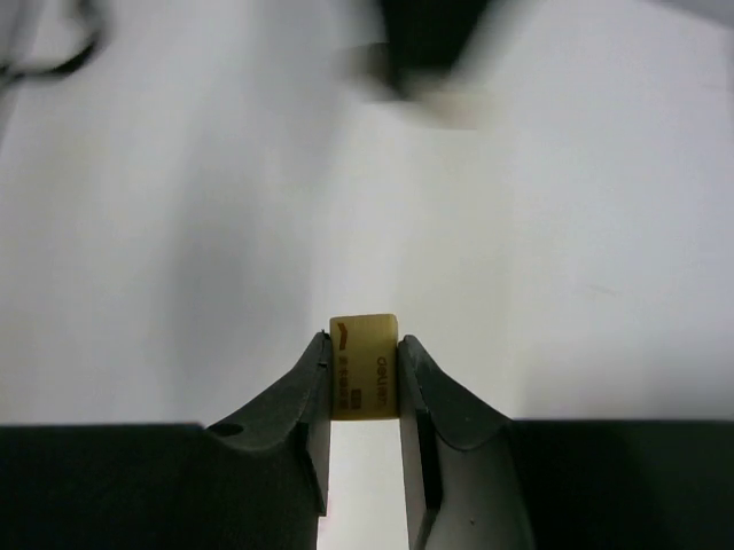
Query: For this image, determine the depth of pixel (29,362).
Result: Depth: 10.8 inches.
Query: ok so pixel (314,466) and pixel (379,342), which one is further away from the camera in this shot
Result: Probably pixel (379,342).
Query: Which of pixel (93,313) and pixel (615,299) is at the front, depth-wise?
Result: The closer one is pixel (93,313).
Query: Estimate the camera's range to pixel (517,340).
Result: I'd say 14.9 inches.
Query: How far back from the lens is pixel (442,367)?
Result: 13.9 inches from the camera.
Query: Roughly how far is pixel (93,313) from pixel (314,466) in the actual scene?
Result: They're about 10.3 inches apart.
Query: Tell me the distance between pixel (29,362) and pixel (517,340).
Result: Estimated: 13.7 inches.
Query: what's the real distance pixel (379,342) to pixel (442,367)
Result: Roughly 9.0 inches in a straight line.
